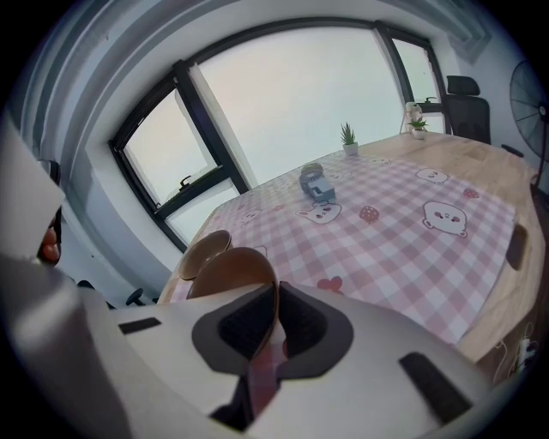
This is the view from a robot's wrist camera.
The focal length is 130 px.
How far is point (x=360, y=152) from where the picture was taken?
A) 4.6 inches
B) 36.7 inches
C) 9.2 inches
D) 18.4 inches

D) 18.4 inches

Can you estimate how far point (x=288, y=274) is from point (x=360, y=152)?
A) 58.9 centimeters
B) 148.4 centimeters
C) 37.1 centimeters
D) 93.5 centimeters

A) 58.9 centimeters

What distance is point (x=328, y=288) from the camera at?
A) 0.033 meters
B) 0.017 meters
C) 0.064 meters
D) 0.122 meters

D) 0.122 meters

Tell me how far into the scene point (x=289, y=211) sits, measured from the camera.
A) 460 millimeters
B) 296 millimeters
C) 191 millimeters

B) 296 millimeters

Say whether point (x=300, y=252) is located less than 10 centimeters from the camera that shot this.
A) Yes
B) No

B) No

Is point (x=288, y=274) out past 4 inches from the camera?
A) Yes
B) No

A) Yes

